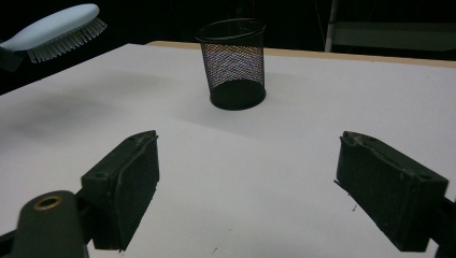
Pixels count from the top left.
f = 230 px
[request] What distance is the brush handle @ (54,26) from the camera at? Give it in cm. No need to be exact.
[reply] 30 cm
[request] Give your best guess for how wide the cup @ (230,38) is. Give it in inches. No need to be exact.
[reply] 3 in
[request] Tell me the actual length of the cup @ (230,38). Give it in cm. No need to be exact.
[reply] 13 cm
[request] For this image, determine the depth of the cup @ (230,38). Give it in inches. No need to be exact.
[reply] 10 in
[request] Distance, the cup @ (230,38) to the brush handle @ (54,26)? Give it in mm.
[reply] 236 mm
